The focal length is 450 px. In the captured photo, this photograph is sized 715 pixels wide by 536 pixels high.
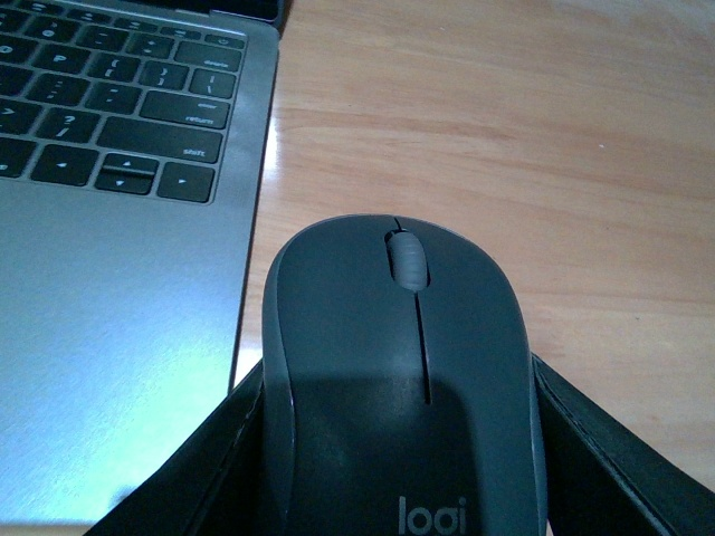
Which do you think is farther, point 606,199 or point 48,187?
point 606,199

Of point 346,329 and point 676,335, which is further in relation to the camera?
point 676,335

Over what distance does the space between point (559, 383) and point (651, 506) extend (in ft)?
0.095

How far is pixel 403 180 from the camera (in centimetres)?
20.2

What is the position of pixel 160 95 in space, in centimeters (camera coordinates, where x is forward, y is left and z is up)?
(18.1, 8.1, 7.3)

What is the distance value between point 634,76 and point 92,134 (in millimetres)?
357

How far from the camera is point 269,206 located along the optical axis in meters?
0.176

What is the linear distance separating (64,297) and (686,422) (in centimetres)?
21.0

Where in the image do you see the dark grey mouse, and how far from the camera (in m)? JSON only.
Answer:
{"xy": [396, 367], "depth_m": 0.081}

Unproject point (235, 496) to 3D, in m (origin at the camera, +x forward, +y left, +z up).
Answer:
(0.072, 0.020, -0.037)

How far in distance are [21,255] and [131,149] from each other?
0.054 m

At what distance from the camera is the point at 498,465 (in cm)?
7.6

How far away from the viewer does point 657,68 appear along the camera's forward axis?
0.345 m

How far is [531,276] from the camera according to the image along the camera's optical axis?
0.184m

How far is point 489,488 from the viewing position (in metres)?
0.074

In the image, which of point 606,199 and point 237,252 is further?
point 606,199

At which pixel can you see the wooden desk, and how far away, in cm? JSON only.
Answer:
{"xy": [535, 144], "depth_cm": 24.3}

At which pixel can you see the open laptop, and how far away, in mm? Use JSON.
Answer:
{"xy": [113, 225], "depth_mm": 142}

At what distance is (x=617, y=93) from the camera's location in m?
0.304

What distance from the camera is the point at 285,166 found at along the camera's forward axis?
0.191 m
